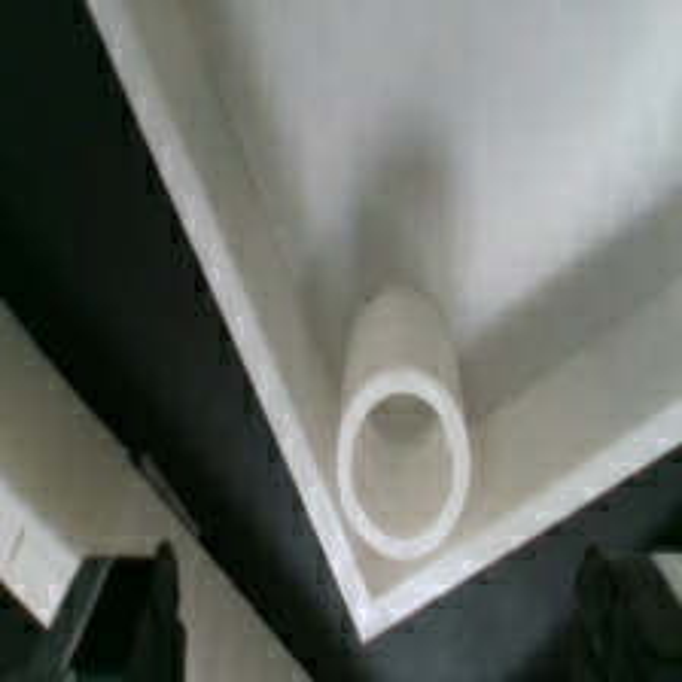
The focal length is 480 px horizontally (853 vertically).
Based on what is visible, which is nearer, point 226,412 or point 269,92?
point 269,92

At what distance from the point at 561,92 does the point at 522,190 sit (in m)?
0.02

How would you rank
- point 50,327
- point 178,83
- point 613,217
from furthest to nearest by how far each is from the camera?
1. point 50,327
2. point 613,217
3. point 178,83

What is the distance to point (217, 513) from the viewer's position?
16.3 centimetres

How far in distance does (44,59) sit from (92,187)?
0.069ft

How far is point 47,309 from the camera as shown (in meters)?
0.15

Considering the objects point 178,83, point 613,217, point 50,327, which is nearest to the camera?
point 178,83

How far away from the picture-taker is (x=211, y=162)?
109mm

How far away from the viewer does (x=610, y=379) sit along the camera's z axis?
0.418 ft

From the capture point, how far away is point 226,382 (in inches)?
5.87

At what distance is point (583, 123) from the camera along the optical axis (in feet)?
0.39

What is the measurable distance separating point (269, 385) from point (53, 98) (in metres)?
0.07

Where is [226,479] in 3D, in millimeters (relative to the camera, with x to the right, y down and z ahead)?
(-39, 27, 159)

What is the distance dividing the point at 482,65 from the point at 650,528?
0.335 feet

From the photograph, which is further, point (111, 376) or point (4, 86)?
point (111, 376)

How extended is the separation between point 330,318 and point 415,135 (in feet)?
0.12

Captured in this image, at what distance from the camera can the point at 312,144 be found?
125mm

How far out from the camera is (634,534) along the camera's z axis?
0.15m

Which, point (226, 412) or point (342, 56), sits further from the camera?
point (226, 412)

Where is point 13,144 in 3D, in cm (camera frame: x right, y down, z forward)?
(-9.2, -3.0, 13.3)

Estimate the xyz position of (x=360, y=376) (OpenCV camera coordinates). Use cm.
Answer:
(0.4, 0.6, 11.6)

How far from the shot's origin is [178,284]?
0.14 metres

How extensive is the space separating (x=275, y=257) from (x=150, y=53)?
0.04 meters
